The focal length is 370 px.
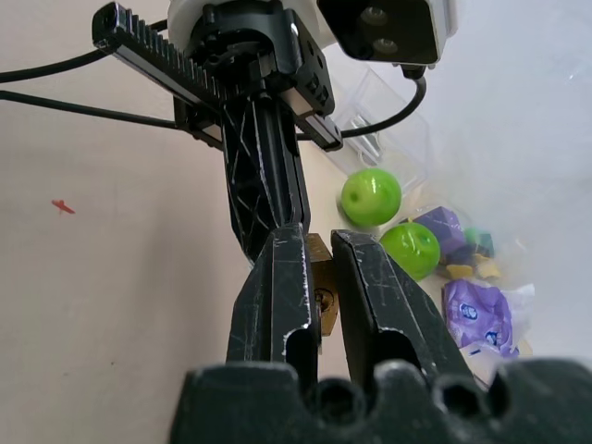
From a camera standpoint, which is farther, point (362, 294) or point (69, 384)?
point (69, 384)

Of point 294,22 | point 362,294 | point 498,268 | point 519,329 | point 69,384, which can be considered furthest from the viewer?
point 498,268

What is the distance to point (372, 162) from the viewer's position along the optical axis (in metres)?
0.531

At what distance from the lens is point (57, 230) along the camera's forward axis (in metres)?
0.244

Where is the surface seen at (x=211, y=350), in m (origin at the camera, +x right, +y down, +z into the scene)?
(-0.058, 0.094, 0.263)

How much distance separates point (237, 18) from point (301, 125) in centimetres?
5.5

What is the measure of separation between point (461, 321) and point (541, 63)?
1.425 feet

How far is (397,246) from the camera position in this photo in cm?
44.6

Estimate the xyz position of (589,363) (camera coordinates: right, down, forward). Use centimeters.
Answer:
(47.4, 22.7, 57.1)

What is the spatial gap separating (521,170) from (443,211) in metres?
0.212

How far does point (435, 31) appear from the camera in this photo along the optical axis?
14.6 cm

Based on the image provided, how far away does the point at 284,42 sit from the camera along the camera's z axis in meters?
0.142

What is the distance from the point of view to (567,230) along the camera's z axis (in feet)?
1.866

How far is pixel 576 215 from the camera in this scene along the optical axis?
0.561 m

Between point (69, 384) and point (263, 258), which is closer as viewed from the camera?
point (263, 258)

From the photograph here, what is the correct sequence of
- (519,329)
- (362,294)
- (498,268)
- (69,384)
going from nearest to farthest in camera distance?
(362,294) < (69,384) < (519,329) < (498,268)

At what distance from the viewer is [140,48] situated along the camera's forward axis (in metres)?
0.120

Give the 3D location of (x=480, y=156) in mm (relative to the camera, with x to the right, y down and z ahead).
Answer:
(330, -112, 631)

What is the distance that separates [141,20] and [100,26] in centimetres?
1.4

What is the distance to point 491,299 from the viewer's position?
19.61 inches

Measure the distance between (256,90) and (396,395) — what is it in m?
0.124

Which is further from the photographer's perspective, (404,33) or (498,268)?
(498,268)

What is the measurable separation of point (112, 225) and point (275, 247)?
0.231 m
